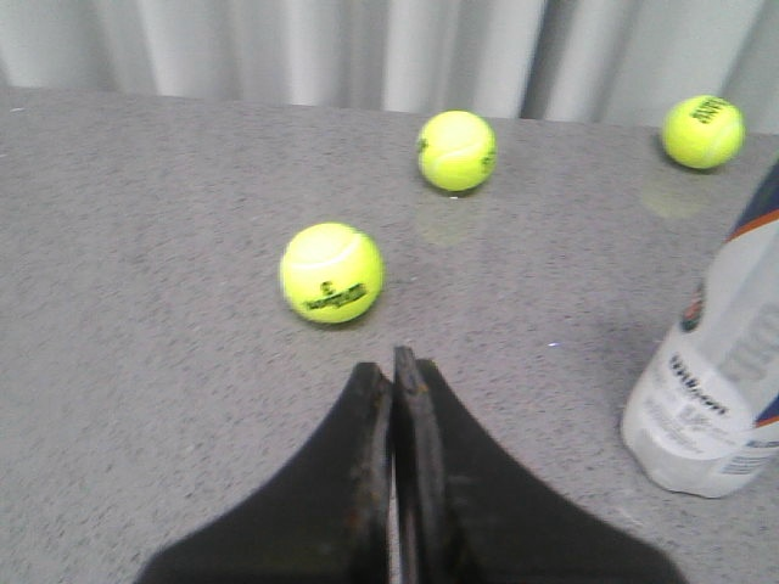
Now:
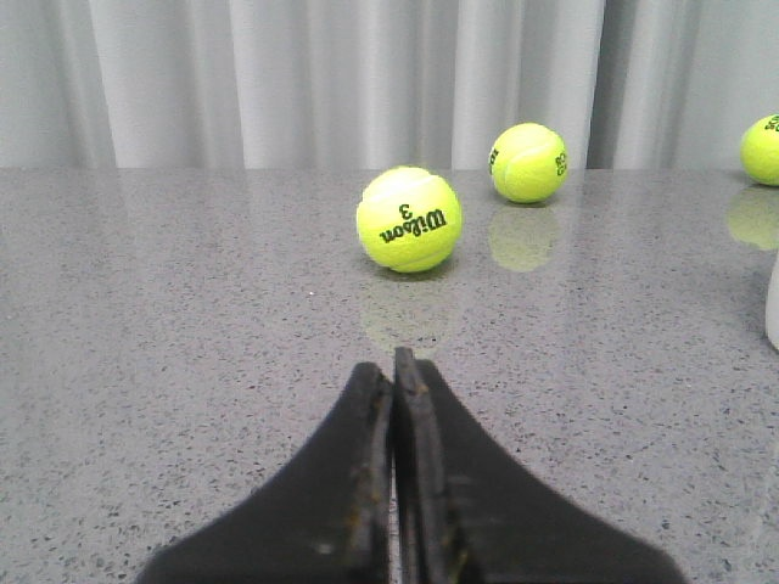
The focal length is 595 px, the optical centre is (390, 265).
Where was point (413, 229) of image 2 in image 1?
[334, 302]
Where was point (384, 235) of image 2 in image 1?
[307, 304]
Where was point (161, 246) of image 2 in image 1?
[81, 259]
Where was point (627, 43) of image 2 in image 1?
out of view
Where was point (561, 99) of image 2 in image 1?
[504, 46]
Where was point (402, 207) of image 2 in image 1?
[324, 284]
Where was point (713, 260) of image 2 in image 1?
[602, 303]
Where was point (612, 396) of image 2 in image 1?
hidden
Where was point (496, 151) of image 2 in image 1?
[424, 142]
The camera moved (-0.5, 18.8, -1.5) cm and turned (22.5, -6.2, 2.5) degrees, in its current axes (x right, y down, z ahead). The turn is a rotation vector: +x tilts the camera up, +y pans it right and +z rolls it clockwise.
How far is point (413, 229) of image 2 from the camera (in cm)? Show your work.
Match in image 1: (334, 302)
Lens distortion: small
Corrected for the turn = (334, 302) rotated by (-22.5, 6.2, -2.5) degrees = (404, 557)
Shift in y = 557 - 229 = 328 px
Pixels from centre = 557 - 265 = 292 px
Depth = (focal length × move down - pixels from centre × move ahead) / shift = (595 × 18.8 - 292 × (-1.5)) / 328 = (11186 - (-438)) / 328 = 11624 / 328 = 35.4 cm
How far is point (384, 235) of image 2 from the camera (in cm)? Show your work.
Match in image 1: (307, 304)
Lens distortion: small
Corrected for the turn = (307, 304) rotated by (-22.5, 6.2, -2.5) degrees = (375, 560)
Shift in y = 560 - 235 = 325 px
Pixels from centre = 560 - 265 = 295 px
Depth = (focal length × move down - pixels from centre × move ahead) / shift = (595 × 18.8 - 295 × (-1.5)) / 325 = (11186 - (-442.5)) / 325 = 11628.5 / 325 = 35.8 cm
